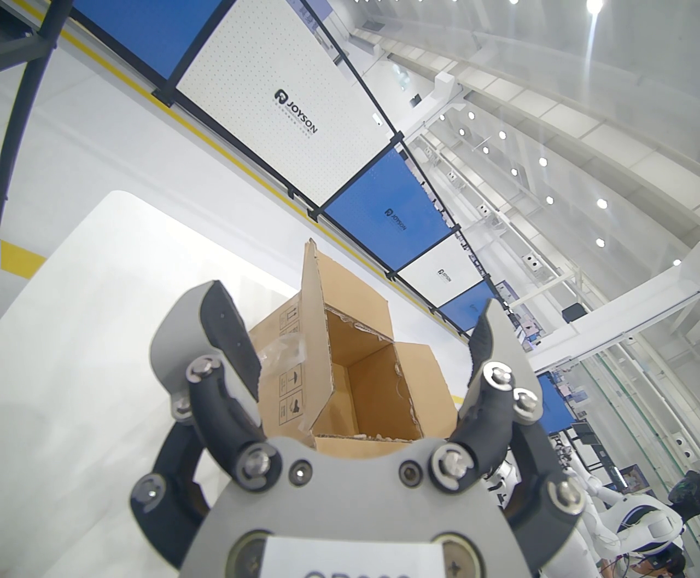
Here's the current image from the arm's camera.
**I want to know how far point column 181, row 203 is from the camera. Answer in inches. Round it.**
55

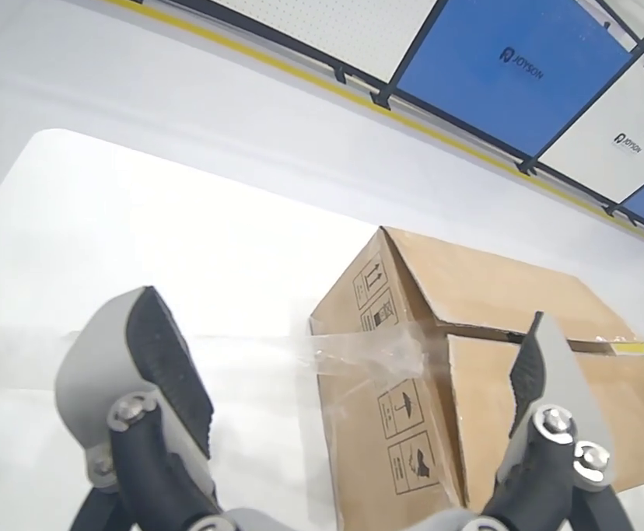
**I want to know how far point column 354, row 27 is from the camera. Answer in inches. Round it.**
83

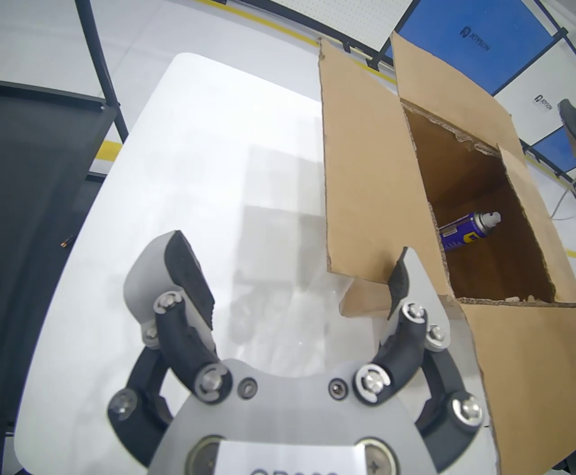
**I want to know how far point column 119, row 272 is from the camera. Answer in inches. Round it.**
9

